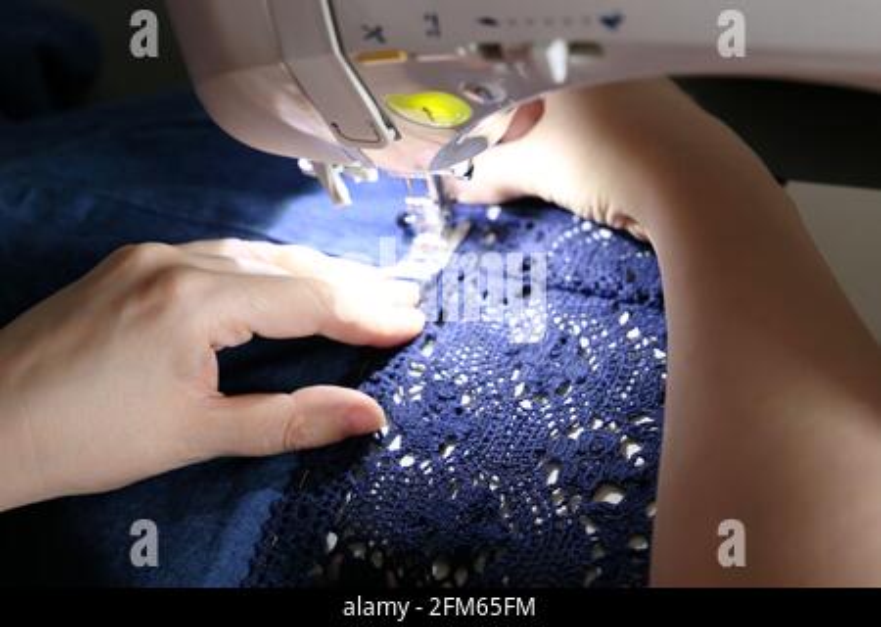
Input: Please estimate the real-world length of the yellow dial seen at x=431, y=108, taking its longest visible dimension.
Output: About 0.029 metres
